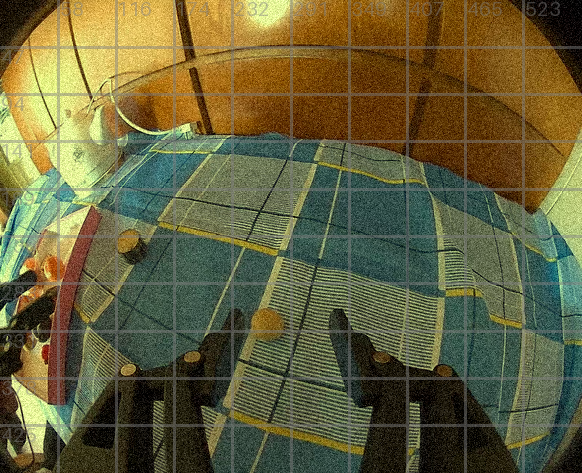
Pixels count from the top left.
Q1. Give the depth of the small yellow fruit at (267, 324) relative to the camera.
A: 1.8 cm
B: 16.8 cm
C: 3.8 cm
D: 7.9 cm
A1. B: 16.8 cm

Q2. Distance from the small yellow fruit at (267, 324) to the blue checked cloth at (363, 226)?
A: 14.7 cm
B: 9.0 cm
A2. A: 14.7 cm

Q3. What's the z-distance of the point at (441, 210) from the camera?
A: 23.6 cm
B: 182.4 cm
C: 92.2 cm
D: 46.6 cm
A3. A: 23.6 cm

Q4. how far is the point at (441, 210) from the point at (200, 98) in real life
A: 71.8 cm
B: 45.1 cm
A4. B: 45.1 cm

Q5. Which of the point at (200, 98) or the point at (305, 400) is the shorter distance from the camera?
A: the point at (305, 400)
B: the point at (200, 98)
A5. A: the point at (305, 400)

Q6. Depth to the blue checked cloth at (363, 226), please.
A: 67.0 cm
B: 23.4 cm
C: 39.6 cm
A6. B: 23.4 cm

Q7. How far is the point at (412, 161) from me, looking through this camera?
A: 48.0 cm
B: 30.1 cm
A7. B: 30.1 cm

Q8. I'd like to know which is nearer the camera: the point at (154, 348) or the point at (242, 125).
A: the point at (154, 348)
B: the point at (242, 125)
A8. A: the point at (154, 348)

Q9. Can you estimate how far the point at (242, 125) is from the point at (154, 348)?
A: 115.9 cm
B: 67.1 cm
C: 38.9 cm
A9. C: 38.9 cm

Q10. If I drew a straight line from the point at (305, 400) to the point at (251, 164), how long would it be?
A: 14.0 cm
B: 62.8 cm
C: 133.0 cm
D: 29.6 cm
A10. D: 29.6 cm

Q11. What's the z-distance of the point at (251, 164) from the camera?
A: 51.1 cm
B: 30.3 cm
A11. B: 30.3 cm

